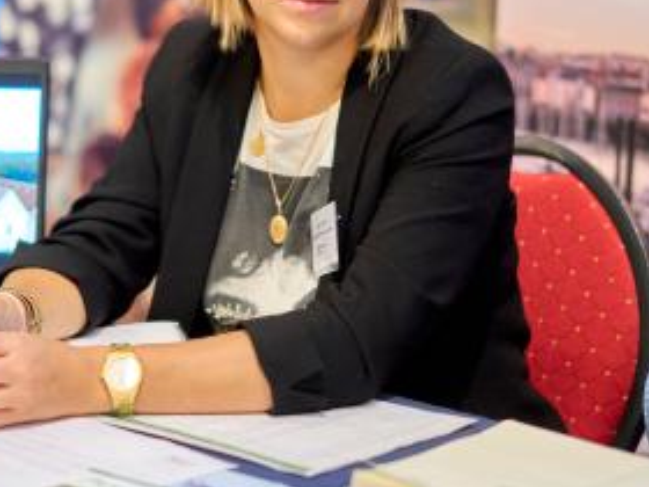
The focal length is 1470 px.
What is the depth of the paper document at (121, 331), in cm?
180.5
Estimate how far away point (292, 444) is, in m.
1.506
